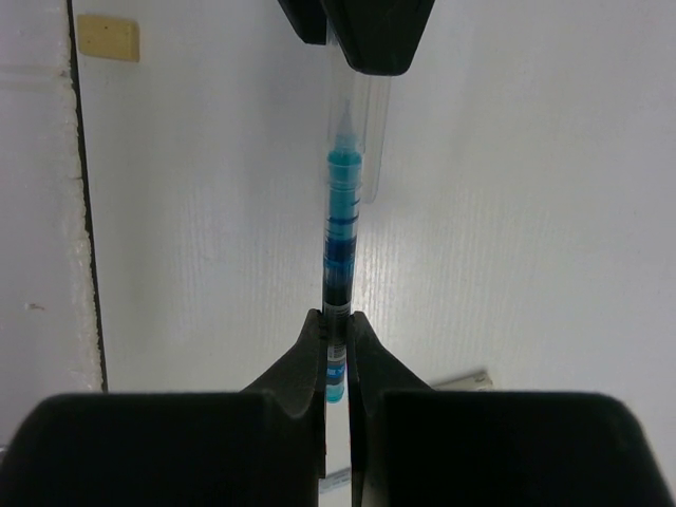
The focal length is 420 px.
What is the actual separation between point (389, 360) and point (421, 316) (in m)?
0.218

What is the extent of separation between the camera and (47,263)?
0.294 metres

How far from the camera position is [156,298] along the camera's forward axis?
30.6 cm

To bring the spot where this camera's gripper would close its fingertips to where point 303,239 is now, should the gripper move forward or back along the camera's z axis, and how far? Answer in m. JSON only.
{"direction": "forward", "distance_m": 0.145}

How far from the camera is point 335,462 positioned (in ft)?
1.126

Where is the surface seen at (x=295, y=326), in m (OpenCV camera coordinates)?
(-0.036, 0.053, 0.311)

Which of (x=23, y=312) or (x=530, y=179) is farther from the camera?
(x=23, y=312)

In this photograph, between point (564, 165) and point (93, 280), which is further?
point (93, 280)

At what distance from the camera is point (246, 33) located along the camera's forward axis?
0.259 m

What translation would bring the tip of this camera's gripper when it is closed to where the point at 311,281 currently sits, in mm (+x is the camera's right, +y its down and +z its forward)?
(-21, -5, 153)

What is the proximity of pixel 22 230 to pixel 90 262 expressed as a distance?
0.162 ft

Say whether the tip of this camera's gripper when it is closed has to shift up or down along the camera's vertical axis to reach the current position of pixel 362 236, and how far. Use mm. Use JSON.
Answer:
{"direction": "up", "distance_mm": 37}

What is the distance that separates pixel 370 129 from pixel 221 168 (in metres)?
0.103

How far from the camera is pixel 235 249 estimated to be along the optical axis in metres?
0.295

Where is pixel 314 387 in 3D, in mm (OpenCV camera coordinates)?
(-6, 26, 82)

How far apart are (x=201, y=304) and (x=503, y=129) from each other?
0.803ft

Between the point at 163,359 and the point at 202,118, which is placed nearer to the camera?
the point at 202,118

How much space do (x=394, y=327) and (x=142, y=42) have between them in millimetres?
256

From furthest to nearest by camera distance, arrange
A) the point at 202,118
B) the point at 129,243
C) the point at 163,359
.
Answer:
the point at 163,359
the point at 129,243
the point at 202,118

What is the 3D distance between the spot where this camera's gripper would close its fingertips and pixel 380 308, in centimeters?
16.2

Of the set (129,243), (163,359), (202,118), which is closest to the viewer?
(202,118)

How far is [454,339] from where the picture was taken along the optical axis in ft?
1.027

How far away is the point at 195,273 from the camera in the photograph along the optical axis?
300 millimetres

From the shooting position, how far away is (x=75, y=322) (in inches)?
12.08

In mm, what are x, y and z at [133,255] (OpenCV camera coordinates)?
(-151, -1, 297)

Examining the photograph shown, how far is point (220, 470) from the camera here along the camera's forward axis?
0.101ft

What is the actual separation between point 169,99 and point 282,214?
104 millimetres
